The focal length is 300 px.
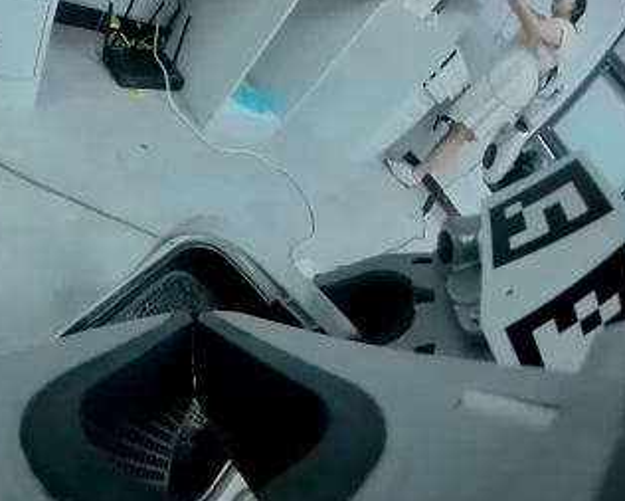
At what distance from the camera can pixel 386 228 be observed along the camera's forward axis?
1.472 meters

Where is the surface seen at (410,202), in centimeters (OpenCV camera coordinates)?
(63.8, -28.4, 202.8)

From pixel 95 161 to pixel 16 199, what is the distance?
0.200 metres

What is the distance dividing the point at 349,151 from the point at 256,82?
68.3cm

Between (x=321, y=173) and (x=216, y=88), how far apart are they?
61.5 cm

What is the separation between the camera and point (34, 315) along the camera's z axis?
32.1 cm

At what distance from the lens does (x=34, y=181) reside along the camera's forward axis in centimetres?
37.6

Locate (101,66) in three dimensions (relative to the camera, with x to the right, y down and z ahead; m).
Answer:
(-0.603, -0.543, 0.620)

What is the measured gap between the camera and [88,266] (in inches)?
16.39

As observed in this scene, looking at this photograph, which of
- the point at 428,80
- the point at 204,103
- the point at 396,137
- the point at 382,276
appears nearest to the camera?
the point at 382,276

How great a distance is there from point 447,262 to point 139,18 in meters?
1.183

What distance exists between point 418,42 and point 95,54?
1.428 m

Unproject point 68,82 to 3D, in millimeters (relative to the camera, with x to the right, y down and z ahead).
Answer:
(-610, -421, 506)

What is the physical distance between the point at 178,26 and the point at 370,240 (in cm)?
110.8

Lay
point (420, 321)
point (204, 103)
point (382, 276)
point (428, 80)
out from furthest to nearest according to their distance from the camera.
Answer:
1. point (428, 80)
2. point (204, 103)
3. point (382, 276)
4. point (420, 321)

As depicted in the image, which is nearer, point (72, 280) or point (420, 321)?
point (420, 321)

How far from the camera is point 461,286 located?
0.163 metres

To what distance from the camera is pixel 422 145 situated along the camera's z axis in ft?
8.371

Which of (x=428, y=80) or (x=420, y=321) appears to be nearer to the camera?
(x=420, y=321)

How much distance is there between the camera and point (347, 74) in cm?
148.0

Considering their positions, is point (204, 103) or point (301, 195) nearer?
point (204, 103)

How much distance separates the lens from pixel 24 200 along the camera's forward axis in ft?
1.156

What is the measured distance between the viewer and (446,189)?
263.0cm
